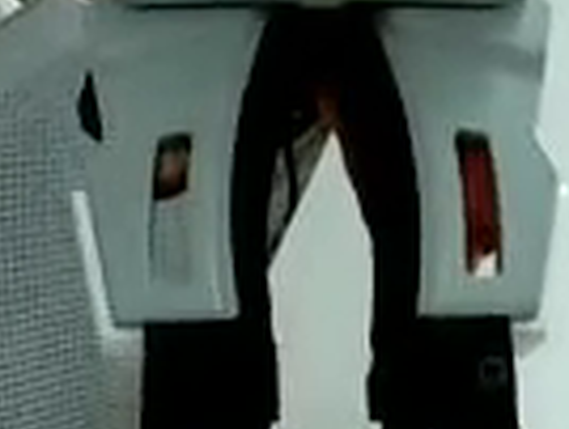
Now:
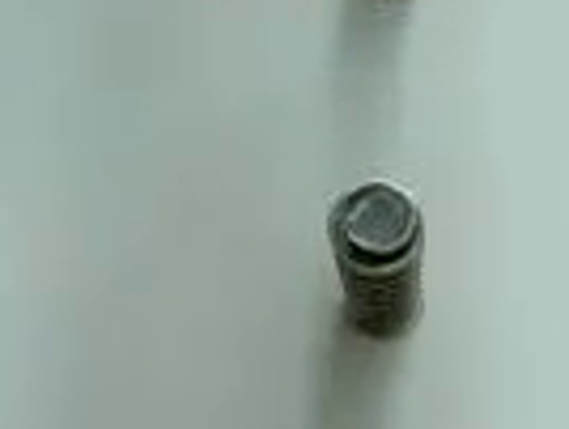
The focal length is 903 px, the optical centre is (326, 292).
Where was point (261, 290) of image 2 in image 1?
out of view
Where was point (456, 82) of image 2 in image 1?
out of view
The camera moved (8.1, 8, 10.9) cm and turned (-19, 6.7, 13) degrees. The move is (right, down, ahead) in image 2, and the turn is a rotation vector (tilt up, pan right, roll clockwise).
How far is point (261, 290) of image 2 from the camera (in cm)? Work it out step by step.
In image 1: out of view, so can't triangulate
Depth by eye ≈ 20.2 cm
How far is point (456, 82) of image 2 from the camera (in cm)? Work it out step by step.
In image 1: out of view, so can't triangulate
Depth by eye ≈ 21.1 cm
